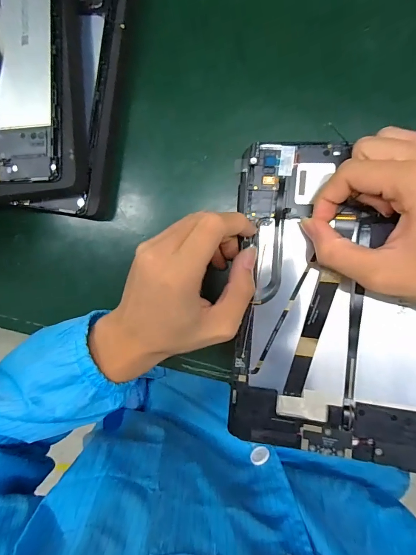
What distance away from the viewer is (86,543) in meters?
0.197

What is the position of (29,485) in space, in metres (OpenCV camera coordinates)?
(-0.154, 0.177, 0.273)

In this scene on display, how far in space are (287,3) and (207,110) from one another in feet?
0.354

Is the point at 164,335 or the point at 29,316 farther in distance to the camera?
the point at 29,316

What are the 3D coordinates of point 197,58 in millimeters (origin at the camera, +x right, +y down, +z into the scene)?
(-11, -200, 298)

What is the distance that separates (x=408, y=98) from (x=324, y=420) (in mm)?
275

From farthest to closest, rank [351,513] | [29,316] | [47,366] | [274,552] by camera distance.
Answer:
[29,316], [351,513], [47,366], [274,552]

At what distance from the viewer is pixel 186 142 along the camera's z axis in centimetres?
31.6

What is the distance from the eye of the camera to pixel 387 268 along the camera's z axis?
8.65 inches

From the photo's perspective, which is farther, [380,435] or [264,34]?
[264,34]

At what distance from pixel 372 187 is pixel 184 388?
12.89 inches

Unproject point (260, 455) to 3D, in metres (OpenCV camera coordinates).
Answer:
(0.049, 0.175, 0.338)

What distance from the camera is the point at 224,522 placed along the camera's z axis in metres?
0.240

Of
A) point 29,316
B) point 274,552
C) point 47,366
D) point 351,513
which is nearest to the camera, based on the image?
point 274,552

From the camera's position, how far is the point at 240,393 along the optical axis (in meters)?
0.279

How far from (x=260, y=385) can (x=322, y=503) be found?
0.116 metres

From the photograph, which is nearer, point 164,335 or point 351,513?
point 164,335

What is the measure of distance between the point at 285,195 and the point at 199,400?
26.9 centimetres

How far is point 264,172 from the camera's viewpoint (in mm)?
269

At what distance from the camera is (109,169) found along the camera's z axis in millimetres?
297

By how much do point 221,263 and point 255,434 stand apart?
0.141m

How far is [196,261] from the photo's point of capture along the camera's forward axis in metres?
0.221

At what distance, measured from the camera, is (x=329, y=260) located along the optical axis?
0.237 m
